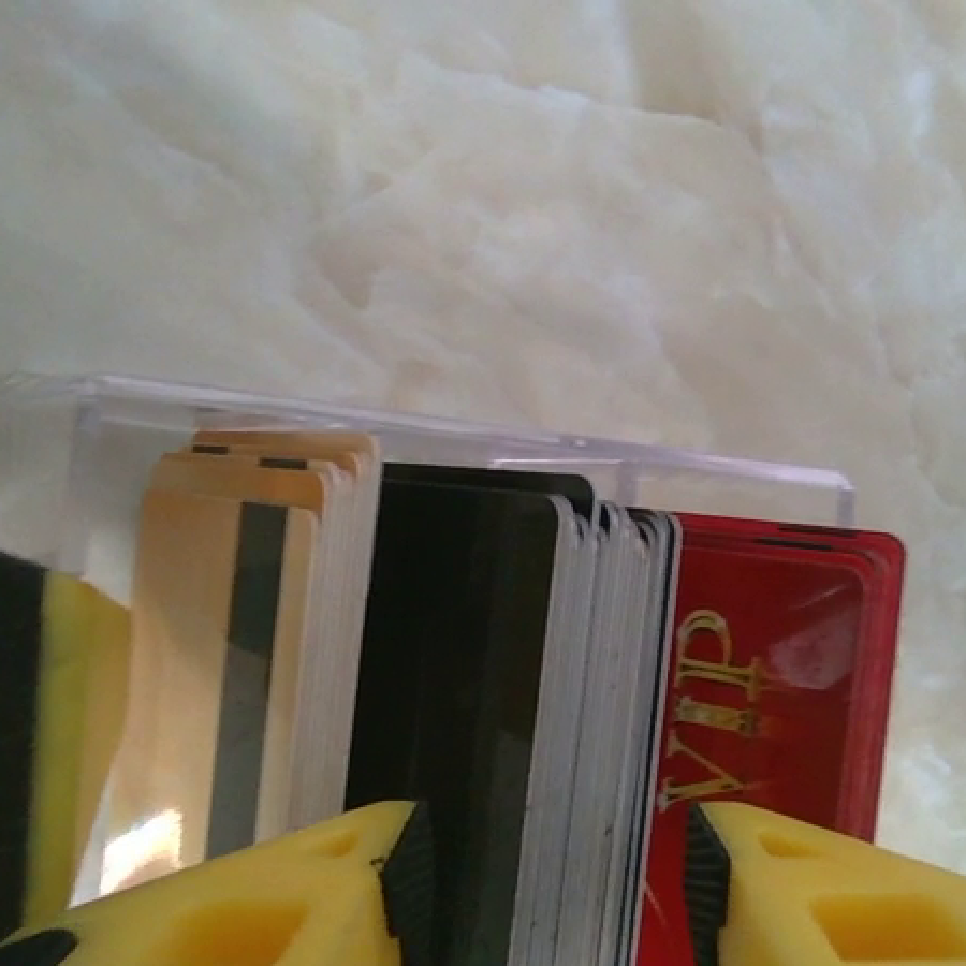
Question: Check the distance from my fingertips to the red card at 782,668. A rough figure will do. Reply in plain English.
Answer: From the end effector fingertips to the red card at 782,668 it is 0.04 meters.

